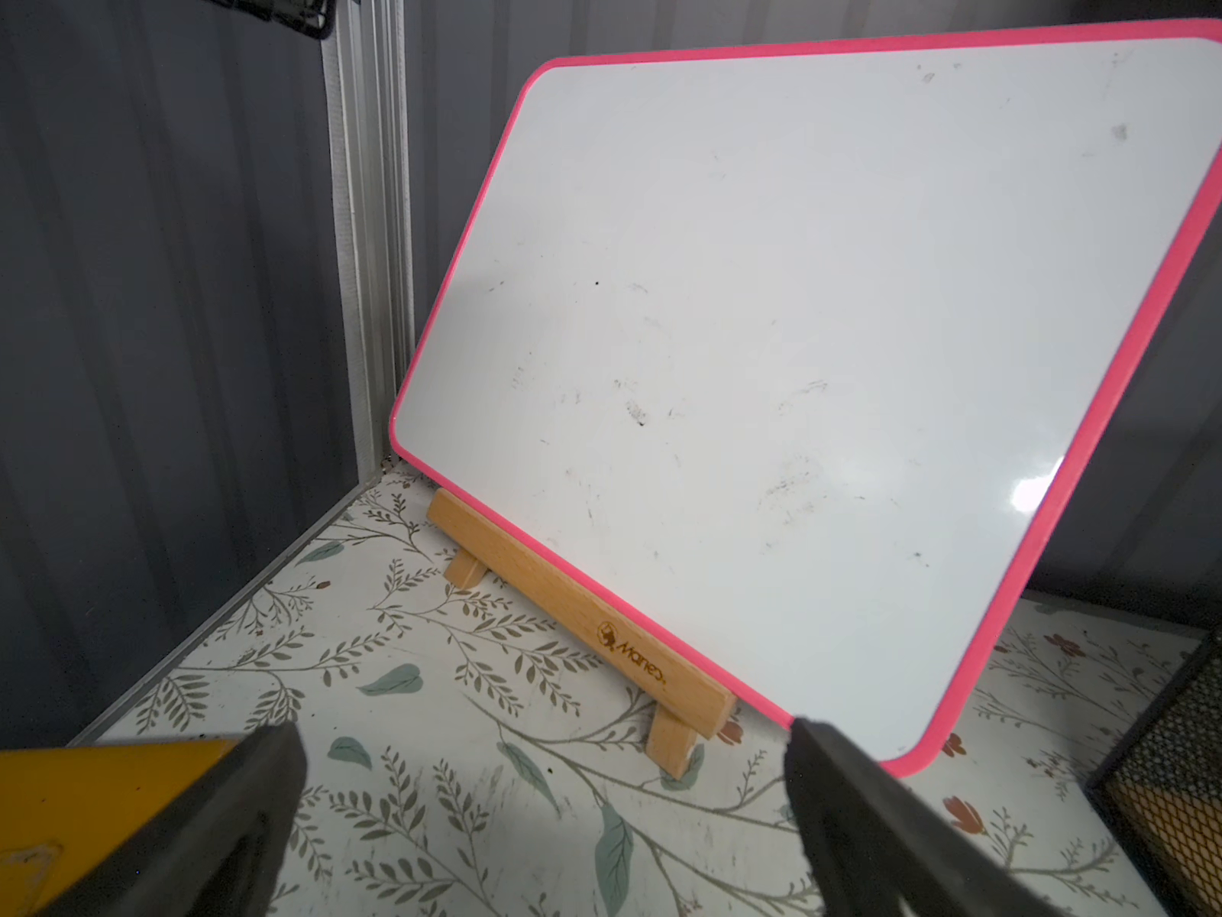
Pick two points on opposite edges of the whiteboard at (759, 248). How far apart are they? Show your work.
Real size ≈ 35.3 cm
Edge pixels: (510, 122), (1105, 423)
Apparent size = √((1105 - 510)² + (423 - 122)²) = 667 px
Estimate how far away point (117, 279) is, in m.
0.248
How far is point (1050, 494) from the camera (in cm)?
18.0
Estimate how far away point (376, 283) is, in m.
0.435
